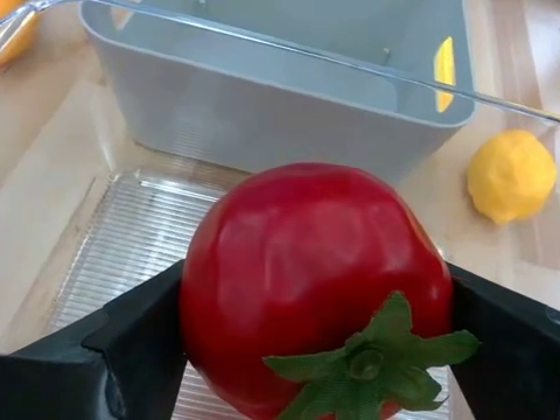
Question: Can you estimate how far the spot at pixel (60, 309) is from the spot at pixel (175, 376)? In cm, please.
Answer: 12.5

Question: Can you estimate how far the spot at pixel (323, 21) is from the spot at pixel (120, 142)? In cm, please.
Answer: 17.0

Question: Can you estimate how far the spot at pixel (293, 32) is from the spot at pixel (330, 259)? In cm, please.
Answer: 26.2

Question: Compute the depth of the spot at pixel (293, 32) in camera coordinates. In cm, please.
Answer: 28.9

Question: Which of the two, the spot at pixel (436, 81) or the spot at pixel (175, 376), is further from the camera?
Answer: spot at pixel (436, 81)

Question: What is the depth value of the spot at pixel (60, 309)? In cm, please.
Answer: 18.1

